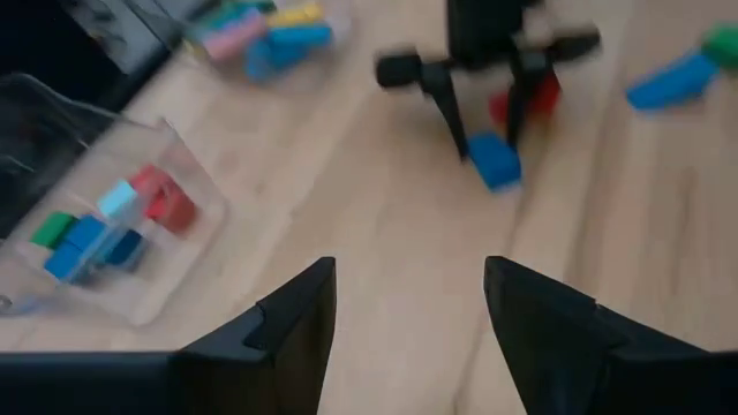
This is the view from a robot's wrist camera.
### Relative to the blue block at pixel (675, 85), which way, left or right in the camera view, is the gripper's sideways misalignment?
Left

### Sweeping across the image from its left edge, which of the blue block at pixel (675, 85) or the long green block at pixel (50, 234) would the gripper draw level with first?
The long green block

